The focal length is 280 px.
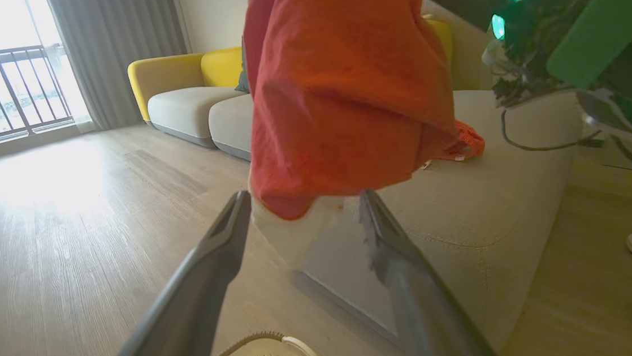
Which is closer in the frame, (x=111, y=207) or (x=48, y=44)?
(x=111, y=207)

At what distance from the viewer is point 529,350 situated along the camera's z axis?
0.57 m

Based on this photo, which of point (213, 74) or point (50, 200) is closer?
point (50, 200)

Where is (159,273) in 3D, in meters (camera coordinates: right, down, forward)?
(-0.493, 0.300, 0.866)

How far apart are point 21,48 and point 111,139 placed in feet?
3.83

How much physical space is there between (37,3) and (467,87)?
3.52 meters

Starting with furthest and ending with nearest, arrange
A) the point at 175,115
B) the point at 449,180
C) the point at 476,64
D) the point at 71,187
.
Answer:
the point at 175,115 → the point at 71,187 → the point at 476,64 → the point at 449,180

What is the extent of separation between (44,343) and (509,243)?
1.05m

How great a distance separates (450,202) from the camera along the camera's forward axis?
1.475ft

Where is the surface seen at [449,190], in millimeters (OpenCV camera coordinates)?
(228, 21, 474)

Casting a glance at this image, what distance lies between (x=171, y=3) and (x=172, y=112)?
1.67 metres

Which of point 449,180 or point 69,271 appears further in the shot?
point 69,271

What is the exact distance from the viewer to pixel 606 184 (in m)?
1.06

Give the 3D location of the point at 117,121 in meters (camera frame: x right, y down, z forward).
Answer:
(-2.091, -0.590, 2.824)

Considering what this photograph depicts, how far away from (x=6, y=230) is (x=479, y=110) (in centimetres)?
198.1

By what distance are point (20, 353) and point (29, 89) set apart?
9.593 ft

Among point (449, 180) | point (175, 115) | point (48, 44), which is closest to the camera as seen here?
point (449, 180)

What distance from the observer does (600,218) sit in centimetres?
89.8

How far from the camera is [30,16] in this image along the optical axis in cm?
223.5

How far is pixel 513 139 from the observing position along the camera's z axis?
622mm

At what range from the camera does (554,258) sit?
2.568ft

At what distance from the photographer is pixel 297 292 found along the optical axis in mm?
762

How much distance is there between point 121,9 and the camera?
2543 millimetres
